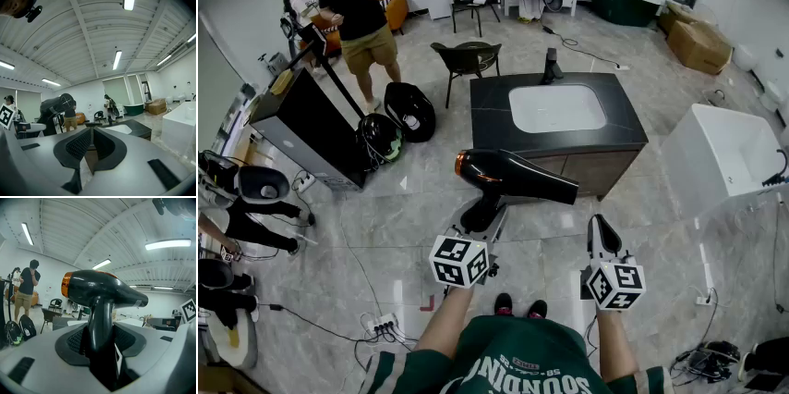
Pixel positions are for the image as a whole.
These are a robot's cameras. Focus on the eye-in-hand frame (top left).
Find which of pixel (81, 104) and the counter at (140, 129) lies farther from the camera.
Pixel (81, 104).

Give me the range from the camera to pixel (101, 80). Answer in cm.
About 364.7 centimeters.

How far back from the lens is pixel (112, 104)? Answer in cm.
About 268.9 centimeters.

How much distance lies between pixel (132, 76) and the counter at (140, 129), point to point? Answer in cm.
About 399.7 centimeters.

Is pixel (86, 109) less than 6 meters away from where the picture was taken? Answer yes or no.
Yes.

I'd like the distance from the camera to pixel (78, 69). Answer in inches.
About 93.9 inches.

